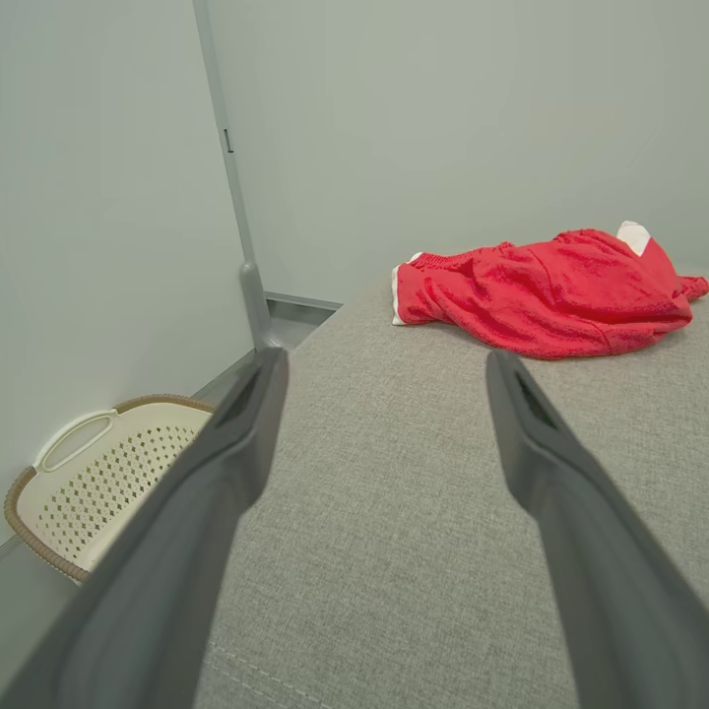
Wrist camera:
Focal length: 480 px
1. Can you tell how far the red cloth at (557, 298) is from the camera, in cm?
36.2 cm
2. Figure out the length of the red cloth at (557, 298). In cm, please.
25.7 cm
